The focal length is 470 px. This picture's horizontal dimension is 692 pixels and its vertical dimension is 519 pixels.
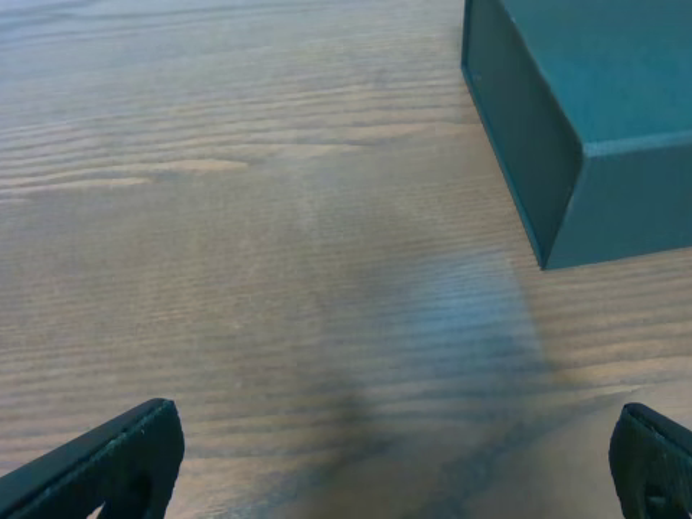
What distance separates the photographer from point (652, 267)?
0.22m

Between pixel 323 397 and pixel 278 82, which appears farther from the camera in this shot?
pixel 278 82

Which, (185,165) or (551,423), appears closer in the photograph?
(551,423)

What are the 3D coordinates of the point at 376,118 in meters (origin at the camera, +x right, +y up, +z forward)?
(0.021, 0.095, 0.316)

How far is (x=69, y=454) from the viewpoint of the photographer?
7.3 cm

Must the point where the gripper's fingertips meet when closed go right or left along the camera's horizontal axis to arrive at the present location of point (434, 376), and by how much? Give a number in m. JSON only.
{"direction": "right", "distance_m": 0.031}

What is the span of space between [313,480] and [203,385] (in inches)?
2.66

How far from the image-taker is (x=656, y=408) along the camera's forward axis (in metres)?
0.18

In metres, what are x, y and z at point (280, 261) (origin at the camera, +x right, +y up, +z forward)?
(-0.034, -0.001, 0.255)

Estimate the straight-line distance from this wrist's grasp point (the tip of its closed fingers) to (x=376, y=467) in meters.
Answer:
0.10

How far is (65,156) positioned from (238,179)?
0.13 metres

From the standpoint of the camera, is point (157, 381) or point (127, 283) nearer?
point (157, 381)

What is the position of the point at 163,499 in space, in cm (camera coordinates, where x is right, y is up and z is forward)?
(-3.5, -4.7, 9.4)

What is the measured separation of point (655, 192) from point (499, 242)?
0.253ft

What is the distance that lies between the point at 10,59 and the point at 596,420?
1.682 feet

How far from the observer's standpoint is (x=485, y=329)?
21.4cm

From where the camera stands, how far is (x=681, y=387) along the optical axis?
0.19m

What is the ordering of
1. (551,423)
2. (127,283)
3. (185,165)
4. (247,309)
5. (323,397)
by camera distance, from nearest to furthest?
(551,423), (323,397), (247,309), (127,283), (185,165)

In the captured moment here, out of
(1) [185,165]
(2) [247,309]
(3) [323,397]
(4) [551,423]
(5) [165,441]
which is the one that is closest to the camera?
(5) [165,441]

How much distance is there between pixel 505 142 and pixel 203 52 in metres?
0.27

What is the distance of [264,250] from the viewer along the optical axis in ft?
0.85

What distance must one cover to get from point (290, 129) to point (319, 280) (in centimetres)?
12.7

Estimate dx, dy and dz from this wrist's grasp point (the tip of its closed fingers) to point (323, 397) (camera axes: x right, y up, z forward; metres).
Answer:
(-0.018, -0.027, 0.112)

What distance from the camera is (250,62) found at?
37.7 centimetres

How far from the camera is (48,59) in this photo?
0.42 metres

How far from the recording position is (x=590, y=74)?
0.615 ft

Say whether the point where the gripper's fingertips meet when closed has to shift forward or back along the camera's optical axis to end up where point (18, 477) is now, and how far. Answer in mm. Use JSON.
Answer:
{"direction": "back", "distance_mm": 28}
